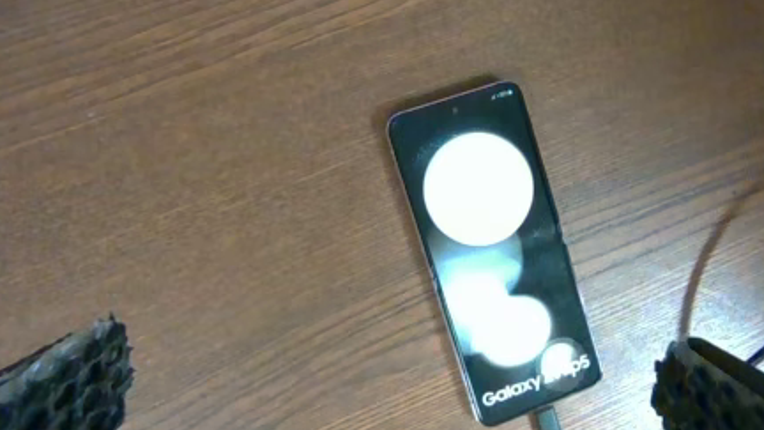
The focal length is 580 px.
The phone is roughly 71 mm across.
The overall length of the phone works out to 164 mm.
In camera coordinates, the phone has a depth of 285 mm.
